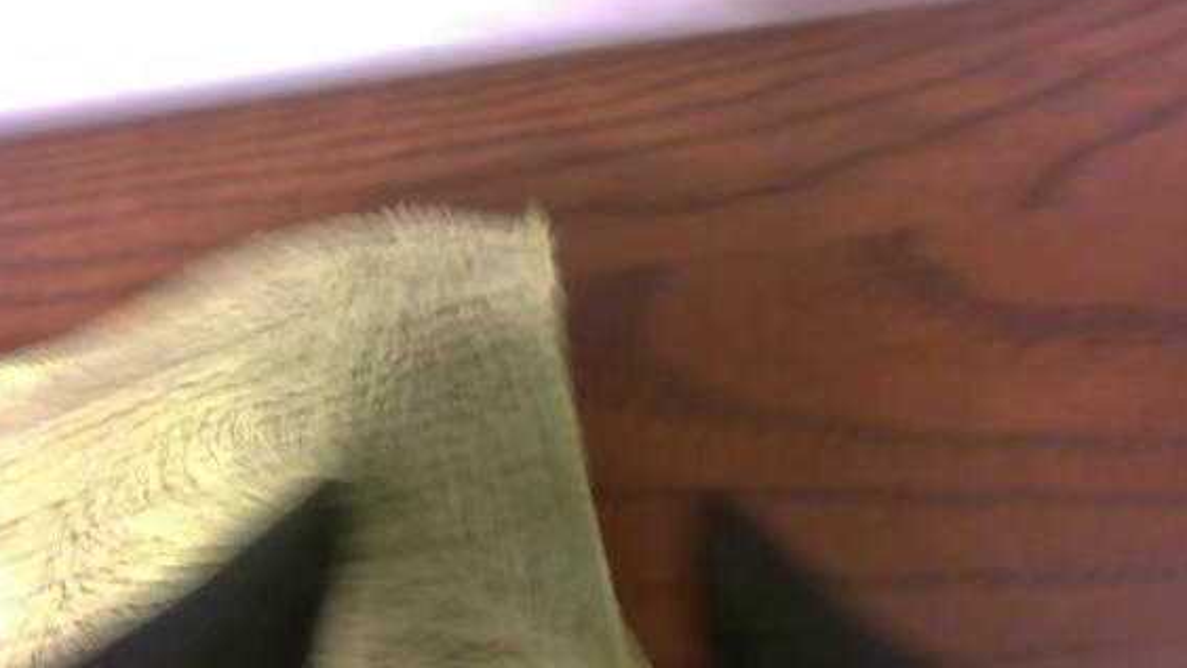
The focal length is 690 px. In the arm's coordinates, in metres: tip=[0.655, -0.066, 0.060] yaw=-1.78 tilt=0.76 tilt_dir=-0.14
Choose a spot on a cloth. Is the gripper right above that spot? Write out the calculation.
Cloth: pixel (83, 466)
Going straight down, the gripper lands at: (530, 531)
Offset right in the image ≈ -0.100 m
Offset up in the image ≈ 0.013 m
Image right, in the arm's axes = (cos(yaw), sin(yaw)) = (cos(-1.78), sin(-1.78)) = (-0.208, -0.978)
Image up, in the arm's axes = (-sin(yaw), cos(yaw)) = (0.978, -0.208)
Move = offset right · image right + offset up · image up = -0.100 · (-0.208, -0.978) + 0.013 · (0.978, -0.208) = (0.034, 0.095) m
Target = tip + move = (0.655, -0.066) + (0.034, 0.095) = (0.689, 0.029) m
Distance to move = √(0.034² + 0.095²) = 0.101 m
Lined up (within 0.02 m)? 0.101 ≥ 0.02, so no
